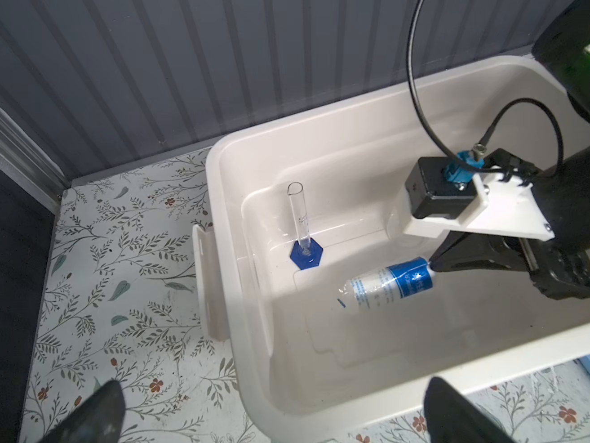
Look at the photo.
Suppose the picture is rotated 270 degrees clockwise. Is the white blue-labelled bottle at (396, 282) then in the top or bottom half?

Top

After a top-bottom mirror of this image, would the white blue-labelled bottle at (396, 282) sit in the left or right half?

Right

